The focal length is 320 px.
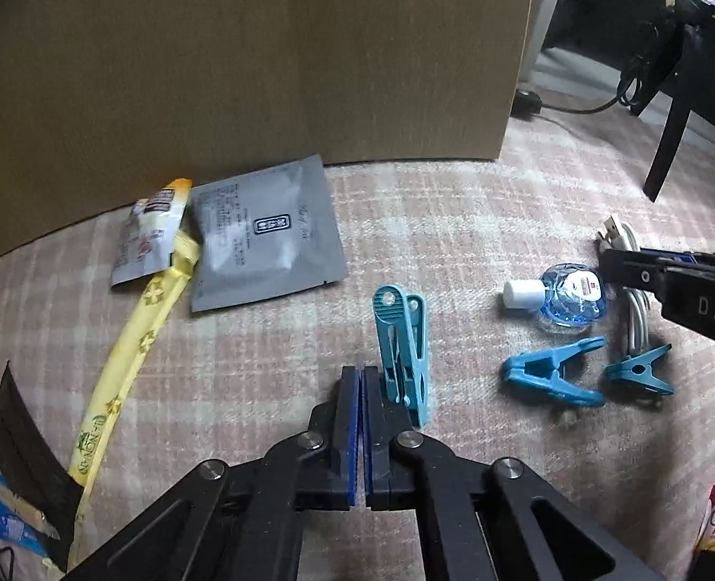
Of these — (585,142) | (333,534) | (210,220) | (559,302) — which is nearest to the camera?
(333,534)

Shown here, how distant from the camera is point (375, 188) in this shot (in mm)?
160

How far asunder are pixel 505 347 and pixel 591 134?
0.646 ft

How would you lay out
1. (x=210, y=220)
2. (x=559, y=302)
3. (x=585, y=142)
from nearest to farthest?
(x=559, y=302), (x=210, y=220), (x=585, y=142)

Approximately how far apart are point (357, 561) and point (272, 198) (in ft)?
0.56

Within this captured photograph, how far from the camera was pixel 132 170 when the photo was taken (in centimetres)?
15.1

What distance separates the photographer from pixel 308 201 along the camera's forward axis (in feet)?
0.50

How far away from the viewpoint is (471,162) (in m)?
0.17

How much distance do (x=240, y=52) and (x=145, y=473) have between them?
19.9cm

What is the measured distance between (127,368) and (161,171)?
11.3cm

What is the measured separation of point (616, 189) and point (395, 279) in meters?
0.17

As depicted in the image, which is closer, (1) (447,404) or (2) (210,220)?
(1) (447,404)

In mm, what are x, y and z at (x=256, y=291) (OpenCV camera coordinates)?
(-45, 0, 138)

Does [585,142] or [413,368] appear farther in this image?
[585,142]

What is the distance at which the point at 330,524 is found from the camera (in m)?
0.10

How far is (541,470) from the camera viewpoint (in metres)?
0.11

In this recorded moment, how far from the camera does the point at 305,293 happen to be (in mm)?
140

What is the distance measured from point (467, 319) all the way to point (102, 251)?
21.2cm

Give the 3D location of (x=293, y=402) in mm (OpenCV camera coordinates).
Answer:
(-26, 45, 122)

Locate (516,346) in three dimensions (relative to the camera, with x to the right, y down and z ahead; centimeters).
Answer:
(6.9, 2.5, 12.7)

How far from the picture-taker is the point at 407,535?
10.0 cm

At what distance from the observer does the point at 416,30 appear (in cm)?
10.6

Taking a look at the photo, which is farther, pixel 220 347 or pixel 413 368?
pixel 220 347
